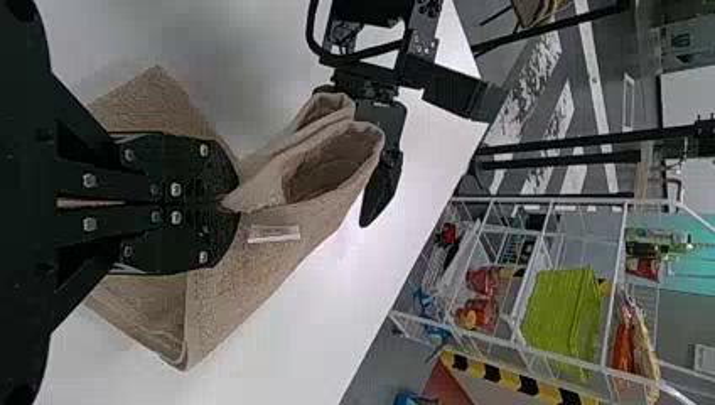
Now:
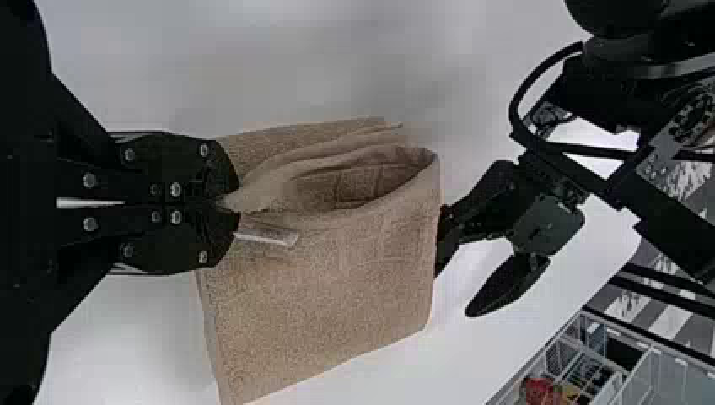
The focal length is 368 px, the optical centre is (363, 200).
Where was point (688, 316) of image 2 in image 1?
[585, 169]
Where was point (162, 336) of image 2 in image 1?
out of view
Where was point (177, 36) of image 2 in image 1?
out of view
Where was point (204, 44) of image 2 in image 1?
out of view
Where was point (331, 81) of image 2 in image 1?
[75, 28]
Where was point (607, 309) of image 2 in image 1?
[522, 191]
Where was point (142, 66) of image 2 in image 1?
out of view
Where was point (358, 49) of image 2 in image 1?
out of view
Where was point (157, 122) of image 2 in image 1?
out of view
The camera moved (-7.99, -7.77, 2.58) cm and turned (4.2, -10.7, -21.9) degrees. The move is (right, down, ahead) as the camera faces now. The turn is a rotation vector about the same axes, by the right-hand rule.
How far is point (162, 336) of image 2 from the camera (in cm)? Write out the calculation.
In image 1: out of view, so can't triangulate
Depth ≈ 26.4 cm
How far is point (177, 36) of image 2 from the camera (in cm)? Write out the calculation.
In image 1: out of view, so can't triangulate
Depth ≈ 23.6 cm
